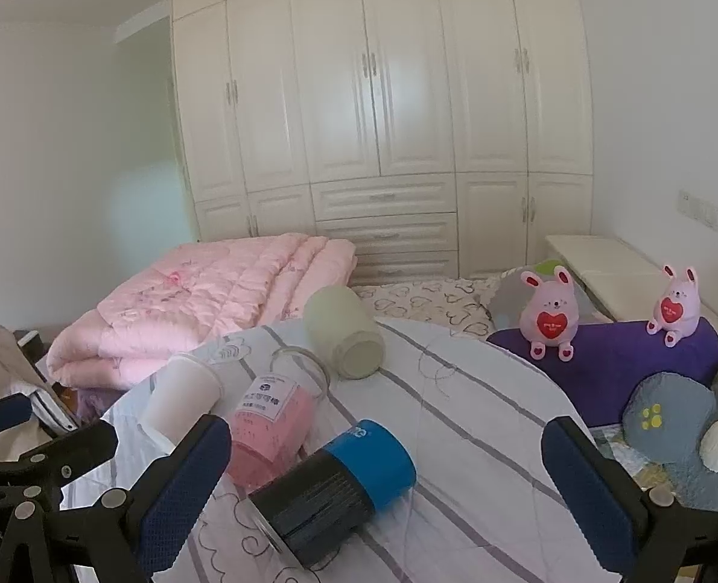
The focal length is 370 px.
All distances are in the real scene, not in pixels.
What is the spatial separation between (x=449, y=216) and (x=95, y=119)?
9.108ft

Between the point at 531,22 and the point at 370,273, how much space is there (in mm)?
1717

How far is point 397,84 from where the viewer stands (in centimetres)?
170.7

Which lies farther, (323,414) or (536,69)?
(536,69)

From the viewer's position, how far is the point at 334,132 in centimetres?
187.1

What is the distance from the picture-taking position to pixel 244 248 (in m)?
1.546

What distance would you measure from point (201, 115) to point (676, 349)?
2401 mm

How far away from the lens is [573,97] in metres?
1.533

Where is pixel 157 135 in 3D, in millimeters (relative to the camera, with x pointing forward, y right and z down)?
(2867, -1878, -1461)

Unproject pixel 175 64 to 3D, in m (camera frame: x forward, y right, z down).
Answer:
(1.780, -1.146, -1.412)

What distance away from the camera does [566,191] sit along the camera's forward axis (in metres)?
1.750

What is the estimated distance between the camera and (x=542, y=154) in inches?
67.17

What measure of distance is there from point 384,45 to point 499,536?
2.030m

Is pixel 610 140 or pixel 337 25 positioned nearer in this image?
pixel 610 140

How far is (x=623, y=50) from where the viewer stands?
1.069 m

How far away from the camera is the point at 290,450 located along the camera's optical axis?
0.283 metres

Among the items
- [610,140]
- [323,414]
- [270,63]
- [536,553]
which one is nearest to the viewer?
[536,553]

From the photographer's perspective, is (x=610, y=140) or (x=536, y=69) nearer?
(x=610, y=140)

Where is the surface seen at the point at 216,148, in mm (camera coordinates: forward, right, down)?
(1989, -854, -858)

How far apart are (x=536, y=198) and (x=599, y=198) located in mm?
359

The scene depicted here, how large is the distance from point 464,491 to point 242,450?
0.568ft

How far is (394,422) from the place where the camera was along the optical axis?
334 mm

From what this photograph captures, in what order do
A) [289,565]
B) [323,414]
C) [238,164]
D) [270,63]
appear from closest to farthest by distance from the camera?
[289,565]
[323,414]
[270,63]
[238,164]
